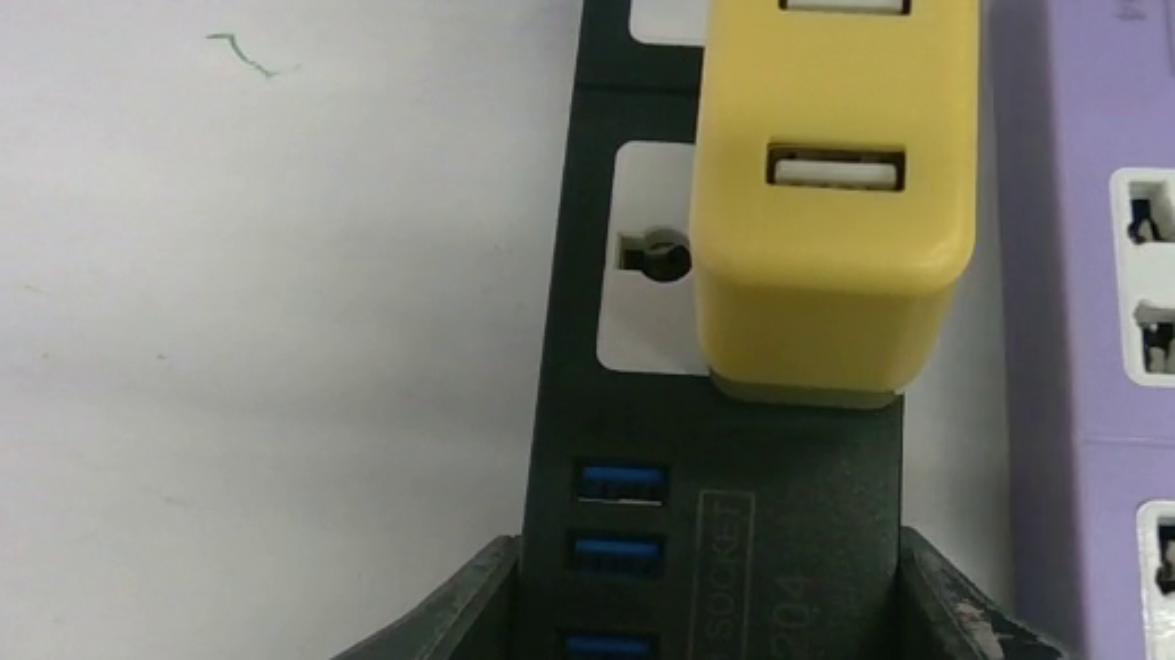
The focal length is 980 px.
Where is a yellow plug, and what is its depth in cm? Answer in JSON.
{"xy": [833, 184], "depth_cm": 9.1}
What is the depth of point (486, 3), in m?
0.19
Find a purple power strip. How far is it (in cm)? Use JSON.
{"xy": [1126, 66], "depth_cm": 14.7}
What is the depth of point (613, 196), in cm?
13.5
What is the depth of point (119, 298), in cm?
17.4
